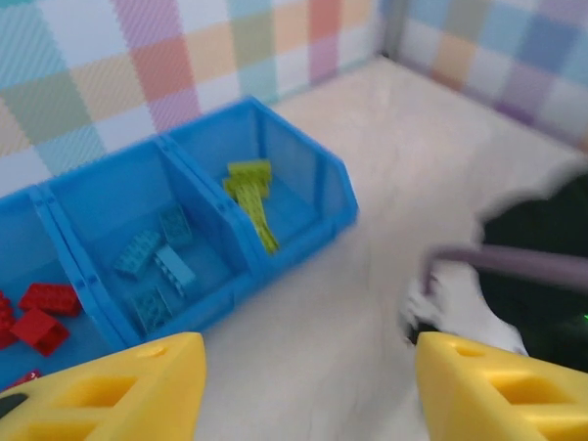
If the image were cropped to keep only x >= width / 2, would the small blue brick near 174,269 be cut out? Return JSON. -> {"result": "yes"}
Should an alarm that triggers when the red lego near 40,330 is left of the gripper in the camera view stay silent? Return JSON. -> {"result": "no"}
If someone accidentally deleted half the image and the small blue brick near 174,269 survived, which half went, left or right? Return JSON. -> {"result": "right"}
